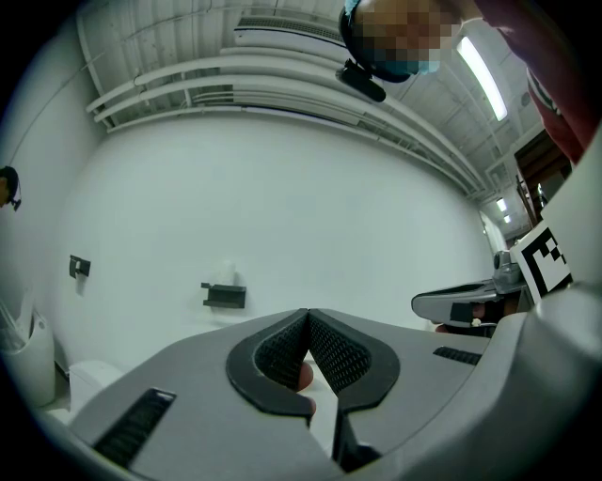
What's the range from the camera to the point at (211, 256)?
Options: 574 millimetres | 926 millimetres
574 millimetres

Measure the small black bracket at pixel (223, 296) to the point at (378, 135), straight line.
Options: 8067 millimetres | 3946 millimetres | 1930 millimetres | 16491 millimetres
1930 millimetres

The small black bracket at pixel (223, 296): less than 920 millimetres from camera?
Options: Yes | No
Yes

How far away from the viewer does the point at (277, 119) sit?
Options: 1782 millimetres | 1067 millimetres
1067 millimetres

